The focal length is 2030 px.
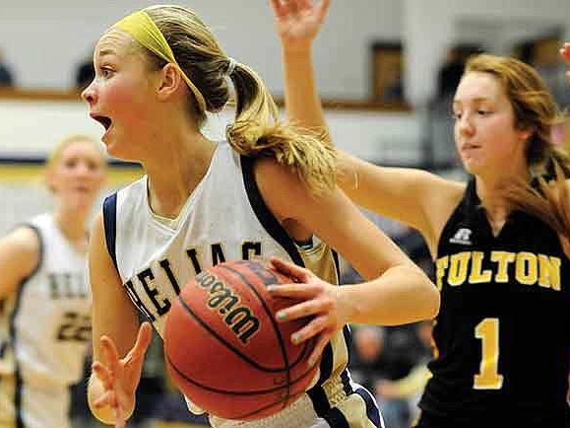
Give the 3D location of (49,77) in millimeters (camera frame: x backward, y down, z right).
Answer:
(-25168, -1688, -2912)

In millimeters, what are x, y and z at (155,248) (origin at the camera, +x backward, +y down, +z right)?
(-5321, 89, -340)

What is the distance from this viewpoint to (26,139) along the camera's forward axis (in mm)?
22370

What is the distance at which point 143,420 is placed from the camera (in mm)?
16015

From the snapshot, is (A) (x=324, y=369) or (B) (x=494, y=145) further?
(B) (x=494, y=145)

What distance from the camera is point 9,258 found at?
10211 millimetres

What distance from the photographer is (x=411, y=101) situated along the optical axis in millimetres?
26783

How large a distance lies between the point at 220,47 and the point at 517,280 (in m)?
2.09

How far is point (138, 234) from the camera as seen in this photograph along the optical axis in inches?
213

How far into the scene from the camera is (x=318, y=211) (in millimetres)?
4992

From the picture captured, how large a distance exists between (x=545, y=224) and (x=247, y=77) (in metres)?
2.20

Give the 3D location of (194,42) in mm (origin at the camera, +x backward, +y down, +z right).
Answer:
(-5286, -444, -235)

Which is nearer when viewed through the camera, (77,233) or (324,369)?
(324,369)

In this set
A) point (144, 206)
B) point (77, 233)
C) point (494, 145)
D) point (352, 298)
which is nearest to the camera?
point (352, 298)

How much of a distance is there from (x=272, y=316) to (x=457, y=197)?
3.26 m

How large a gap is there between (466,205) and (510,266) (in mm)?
434

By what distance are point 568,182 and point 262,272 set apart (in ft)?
9.95

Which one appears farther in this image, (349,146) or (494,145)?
(349,146)

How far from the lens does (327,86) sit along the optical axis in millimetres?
27573

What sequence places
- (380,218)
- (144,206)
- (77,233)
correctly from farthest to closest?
1. (380,218)
2. (77,233)
3. (144,206)

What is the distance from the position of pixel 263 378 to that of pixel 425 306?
0.57 m

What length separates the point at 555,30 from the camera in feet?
88.6

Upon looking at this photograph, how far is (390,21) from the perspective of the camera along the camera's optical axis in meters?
28.3
